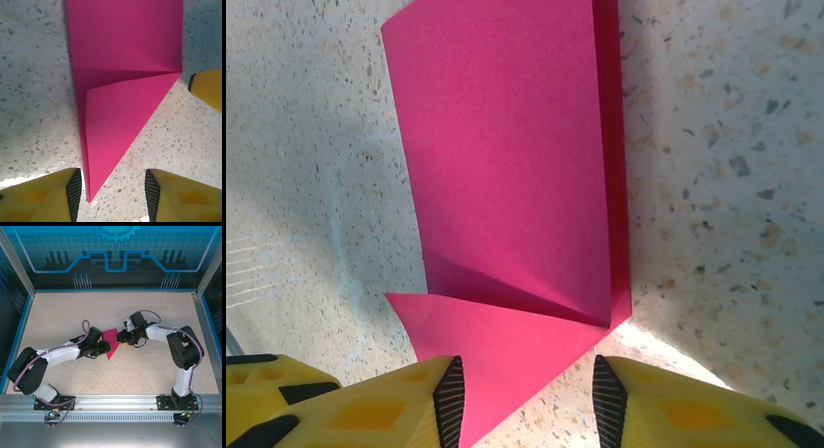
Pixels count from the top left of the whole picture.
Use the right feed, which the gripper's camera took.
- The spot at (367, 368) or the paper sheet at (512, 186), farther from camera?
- the spot at (367, 368)
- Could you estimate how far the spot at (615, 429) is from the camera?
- 7.3 cm
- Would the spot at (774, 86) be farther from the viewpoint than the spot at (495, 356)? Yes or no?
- no
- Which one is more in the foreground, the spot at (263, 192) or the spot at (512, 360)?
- the spot at (512, 360)
